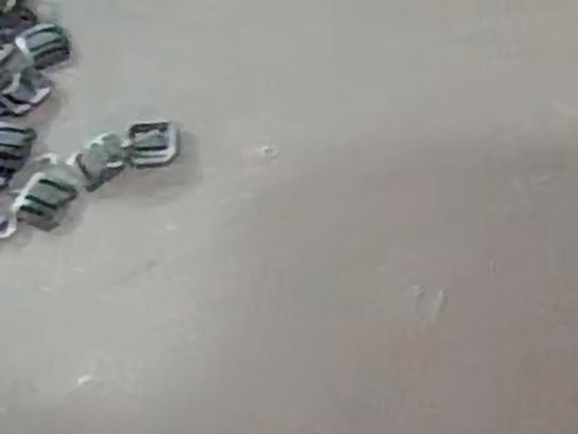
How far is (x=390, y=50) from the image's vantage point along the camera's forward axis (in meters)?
0.637

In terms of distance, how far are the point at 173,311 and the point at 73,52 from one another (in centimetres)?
21.4

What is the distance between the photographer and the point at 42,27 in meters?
0.642

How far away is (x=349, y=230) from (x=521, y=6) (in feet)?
0.739

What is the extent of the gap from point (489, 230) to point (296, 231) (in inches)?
4.51

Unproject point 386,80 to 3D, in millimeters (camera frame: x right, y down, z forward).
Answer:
(65, -90, 622)

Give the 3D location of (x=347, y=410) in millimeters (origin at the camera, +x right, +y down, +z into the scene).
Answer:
(31, 103, 498)

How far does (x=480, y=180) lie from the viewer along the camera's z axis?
57.7 cm

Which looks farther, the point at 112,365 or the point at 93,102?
the point at 93,102

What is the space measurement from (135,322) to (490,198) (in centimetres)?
22.5

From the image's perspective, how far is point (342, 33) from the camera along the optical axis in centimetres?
64.8

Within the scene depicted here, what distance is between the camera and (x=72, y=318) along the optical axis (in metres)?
0.526

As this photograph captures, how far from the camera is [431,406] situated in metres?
0.501

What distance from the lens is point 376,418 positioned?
0.496 m

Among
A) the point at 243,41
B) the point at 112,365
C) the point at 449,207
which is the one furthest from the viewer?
the point at 243,41

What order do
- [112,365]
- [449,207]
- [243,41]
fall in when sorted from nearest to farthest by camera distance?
[112,365], [449,207], [243,41]

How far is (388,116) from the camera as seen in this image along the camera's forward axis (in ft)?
1.974

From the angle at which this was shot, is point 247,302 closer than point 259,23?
Yes

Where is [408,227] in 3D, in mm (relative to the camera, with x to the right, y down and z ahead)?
(70, 6, 554)

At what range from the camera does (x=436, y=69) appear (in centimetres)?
62.8

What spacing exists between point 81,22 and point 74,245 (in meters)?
0.179

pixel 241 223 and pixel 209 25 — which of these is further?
pixel 209 25
